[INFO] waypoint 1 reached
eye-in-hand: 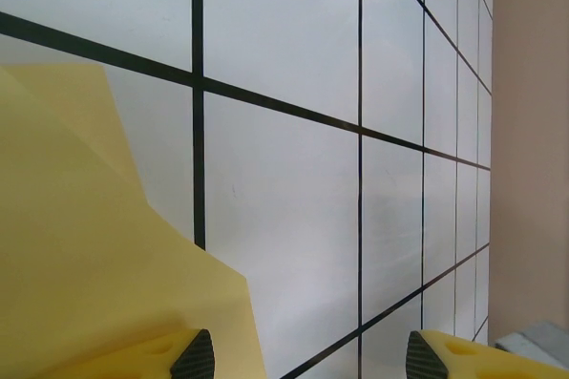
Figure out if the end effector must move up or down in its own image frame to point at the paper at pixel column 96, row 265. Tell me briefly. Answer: It's up.
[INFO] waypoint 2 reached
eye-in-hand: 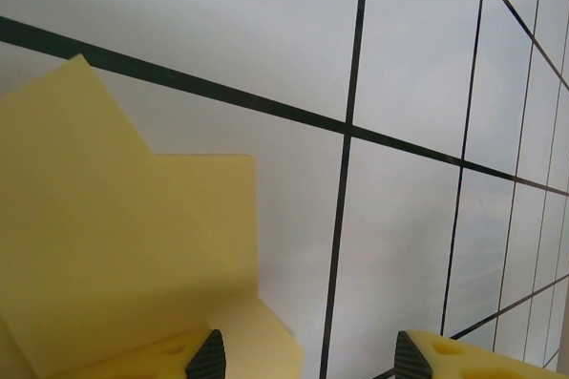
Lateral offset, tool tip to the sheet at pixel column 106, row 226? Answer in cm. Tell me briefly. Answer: I'd say 4.2 cm to the left.
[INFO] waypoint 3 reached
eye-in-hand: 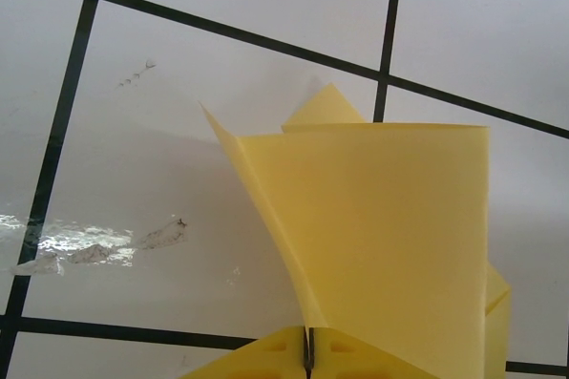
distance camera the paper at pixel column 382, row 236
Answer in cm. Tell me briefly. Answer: Roughly 12.5 cm from the viewpoint.
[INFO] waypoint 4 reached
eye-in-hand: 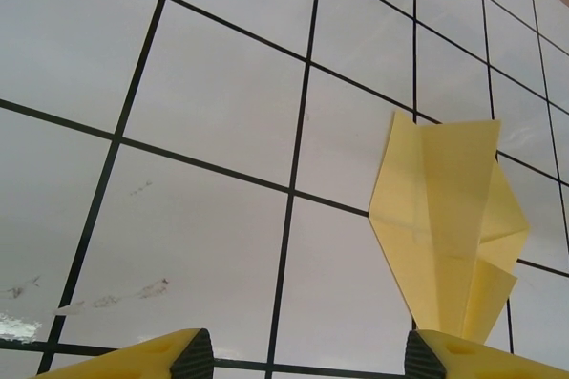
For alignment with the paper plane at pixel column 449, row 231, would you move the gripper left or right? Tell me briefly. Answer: Right, I think.
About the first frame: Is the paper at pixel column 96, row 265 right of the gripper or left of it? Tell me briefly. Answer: Left for the paper at pixel column 96, row 265.
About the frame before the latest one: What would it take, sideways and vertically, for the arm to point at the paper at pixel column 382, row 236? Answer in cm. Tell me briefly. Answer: Move the gripper 2.4 cm to the right and 0.9 cm up.
